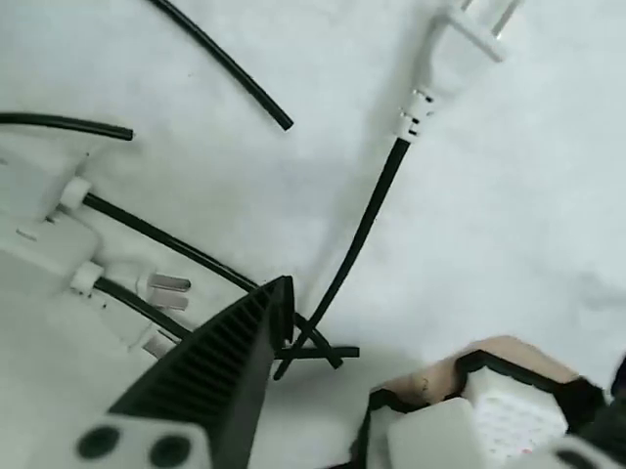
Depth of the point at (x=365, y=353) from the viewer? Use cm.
21.5 centimeters.
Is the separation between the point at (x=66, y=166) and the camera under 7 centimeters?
No.
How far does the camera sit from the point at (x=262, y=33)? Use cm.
13.8 centimeters.
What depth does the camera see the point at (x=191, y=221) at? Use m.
0.176 meters.
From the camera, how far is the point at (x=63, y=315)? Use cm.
20.5 centimeters.
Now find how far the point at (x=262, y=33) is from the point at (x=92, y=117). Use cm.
6.6 centimeters.
